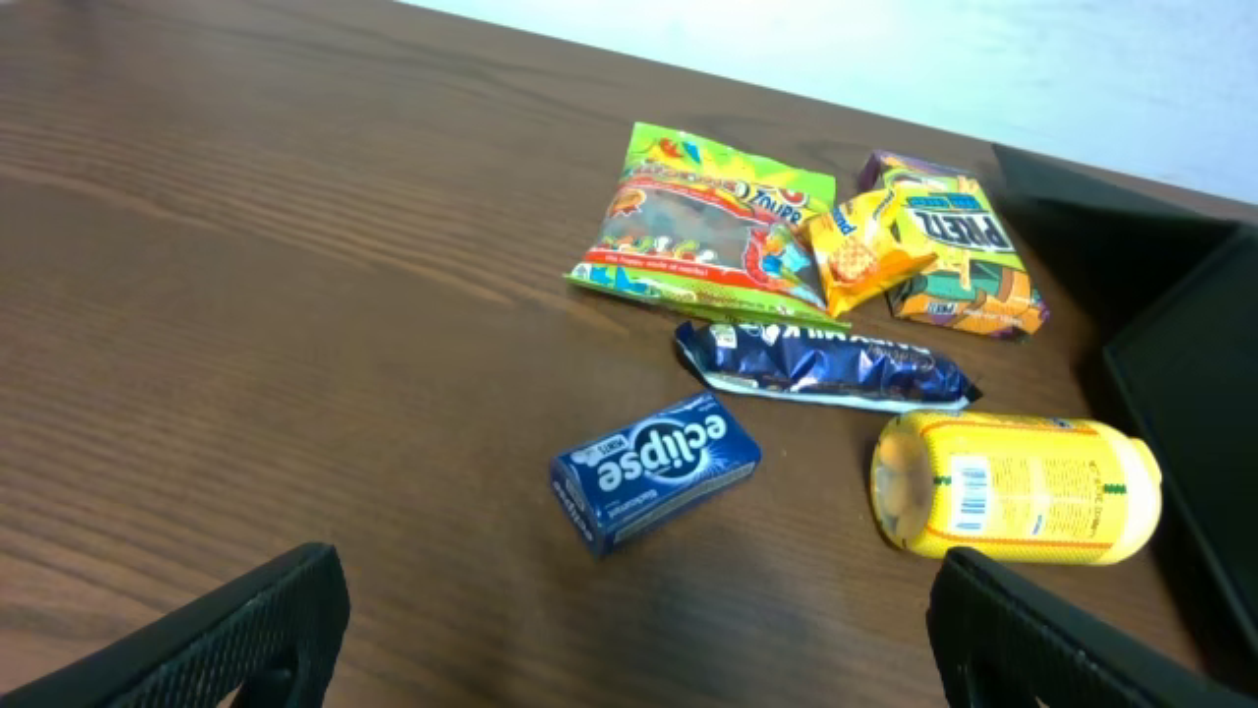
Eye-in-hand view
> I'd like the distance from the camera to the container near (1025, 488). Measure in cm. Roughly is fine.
23 cm.
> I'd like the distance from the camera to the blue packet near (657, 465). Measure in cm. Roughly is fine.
25 cm.
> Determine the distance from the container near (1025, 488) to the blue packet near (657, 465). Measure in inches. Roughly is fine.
5 in.
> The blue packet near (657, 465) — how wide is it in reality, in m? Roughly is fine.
0.04 m.
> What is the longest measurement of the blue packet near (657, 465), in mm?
78 mm.
